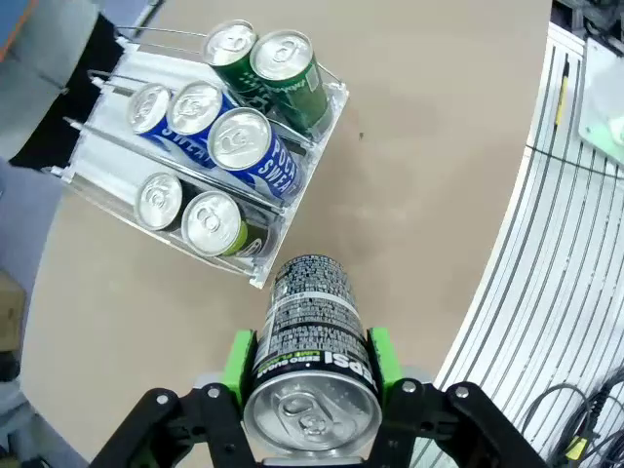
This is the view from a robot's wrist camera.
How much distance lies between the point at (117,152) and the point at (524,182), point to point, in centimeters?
60.8 centimeters
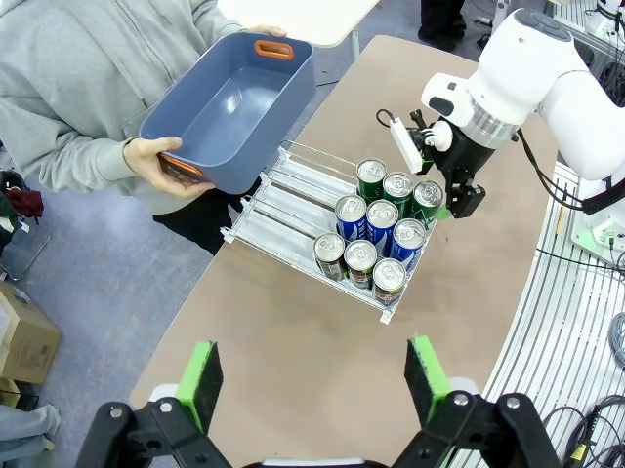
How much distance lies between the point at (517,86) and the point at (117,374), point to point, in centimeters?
192.7 centimeters
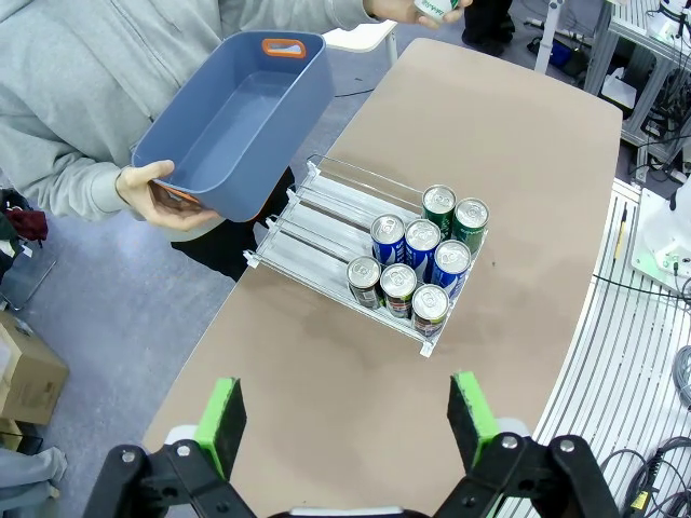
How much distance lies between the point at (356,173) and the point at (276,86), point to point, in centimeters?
26.2 centimeters
